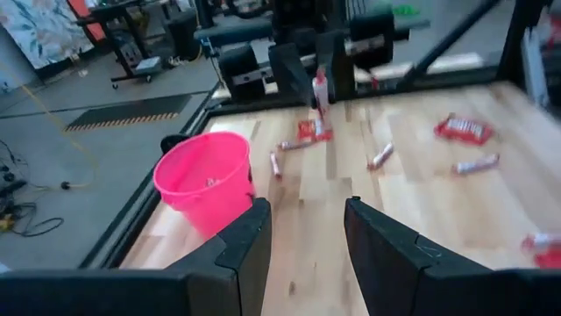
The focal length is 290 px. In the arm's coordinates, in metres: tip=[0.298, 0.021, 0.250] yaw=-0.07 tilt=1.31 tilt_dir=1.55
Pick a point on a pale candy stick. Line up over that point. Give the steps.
Pale candy stick: at (382, 156)
Where the gripper would land: below the picture
Gap right in the picture ≈ 0.129 m
Gap up in the picture ≈ 0.345 m
Picture right, in the arm's axes = (cos(yaw), sin(yaw)) = (cos(-0.07), sin(-0.07)) = (0.998, -0.070)
Picture up, in the arm's axes = (-sin(yaw), cos(yaw)) = (0.070, 0.998)
Move = gap right * picture right + gap up * picture up = 0.129 * (0.998, -0.070) + 0.345 * (0.070, 0.998) = (0.153, 0.335) m
Target = tip + move = (0.298, 0.021) + (0.153, 0.335) = (0.451, 0.356) m
Distance to move = sqrt(0.153^2 + 0.335^2) = 0.368 m
Already lined up (within 0.02 m)? 0.368 >= 0.02, so no
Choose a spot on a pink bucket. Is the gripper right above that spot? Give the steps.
Pink bucket: at (219, 161)
Where the gripper would land: below the picture
Gap right in the picture ≈ -0.157 m
Gap up in the picture ≈ 0.327 m
Picture right, in the arm's axes = (cos(yaw), sin(yaw)) = (cos(-0.07), sin(-0.07)) = (0.998, -0.070)
Picture up, in the arm's axes = (-sin(yaw), cos(yaw)) = (0.070, 0.998)
Move = gap right * picture right + gap up * picture up = -0.157 * (0.998, -0.070) + 0.327 * (0.070, 0.998) = (-0.134, 0.337) m
Target = tip + move = (0.298, 0.021) + (-0.134, 0.337) = (0.164, 0.358) m
Distance to move = sqrt((-0.134)^2 + 0.337^2) = 0.363 m
Lined up (within 0.02 m)? 0.363 >= 0.02, so no
